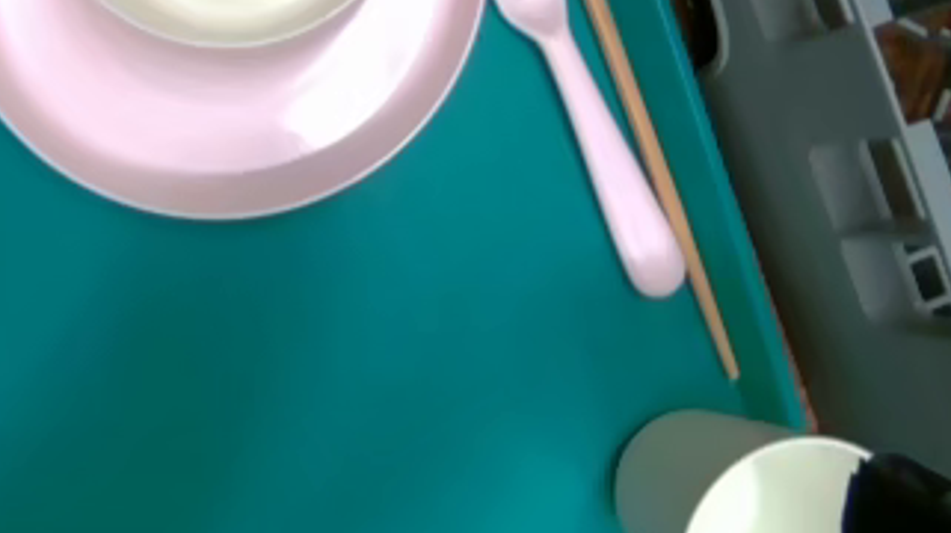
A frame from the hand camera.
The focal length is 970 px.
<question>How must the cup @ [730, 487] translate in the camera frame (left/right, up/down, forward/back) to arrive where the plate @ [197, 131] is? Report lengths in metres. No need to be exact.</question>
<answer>0.16 metres to the left, then 0.10 metres up, then 0.07 metres forward.</answer>
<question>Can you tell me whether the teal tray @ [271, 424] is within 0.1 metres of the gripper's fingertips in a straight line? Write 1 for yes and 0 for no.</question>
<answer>0</answer>
